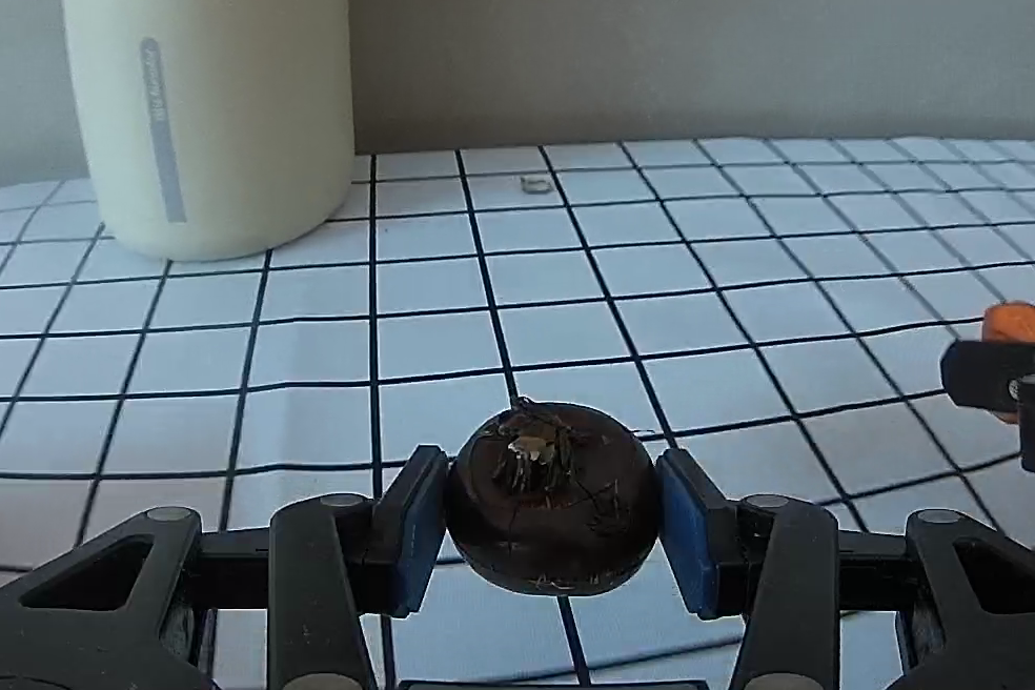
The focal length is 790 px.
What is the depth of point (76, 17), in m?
0.279
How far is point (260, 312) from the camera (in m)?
0.307
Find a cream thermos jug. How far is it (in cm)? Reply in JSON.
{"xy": [206, 14], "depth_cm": 27.7}
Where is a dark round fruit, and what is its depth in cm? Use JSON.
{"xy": [551, 498], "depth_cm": 12.6}
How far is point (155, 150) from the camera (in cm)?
29.7
